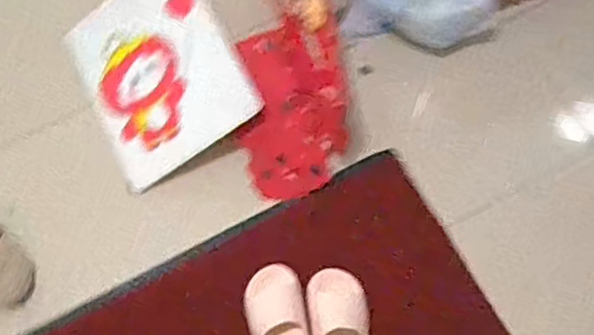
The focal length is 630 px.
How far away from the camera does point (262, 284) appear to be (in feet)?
3.876

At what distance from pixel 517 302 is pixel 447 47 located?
594mm

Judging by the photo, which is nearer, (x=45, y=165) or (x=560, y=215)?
(x=45, y=165)

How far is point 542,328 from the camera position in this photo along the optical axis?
1.446 meters

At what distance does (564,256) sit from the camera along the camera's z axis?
143.1 cm

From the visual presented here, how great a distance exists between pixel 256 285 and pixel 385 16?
2.015ft

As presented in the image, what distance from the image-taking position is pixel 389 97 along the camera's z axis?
1408 millimetres

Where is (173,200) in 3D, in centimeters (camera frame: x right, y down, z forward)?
(-24.9, 6.6, 126.0)

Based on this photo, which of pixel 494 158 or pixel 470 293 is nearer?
pixel 470 293

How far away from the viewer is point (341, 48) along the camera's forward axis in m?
1.379

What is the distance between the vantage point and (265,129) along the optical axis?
1.259m

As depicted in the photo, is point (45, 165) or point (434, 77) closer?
point (45, 165)

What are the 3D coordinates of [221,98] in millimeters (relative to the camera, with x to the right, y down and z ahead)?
(-146, -131, 1223)

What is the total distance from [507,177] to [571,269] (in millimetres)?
241

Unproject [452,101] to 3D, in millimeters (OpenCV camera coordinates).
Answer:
(335, -142, 1414)

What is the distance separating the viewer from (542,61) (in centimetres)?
141.0

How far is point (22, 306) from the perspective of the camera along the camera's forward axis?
46.13 inches

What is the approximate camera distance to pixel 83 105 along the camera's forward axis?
51.12 inches

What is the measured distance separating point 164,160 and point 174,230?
142 millimetres

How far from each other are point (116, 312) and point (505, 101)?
936 mm

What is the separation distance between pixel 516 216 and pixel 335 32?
57.9 cm
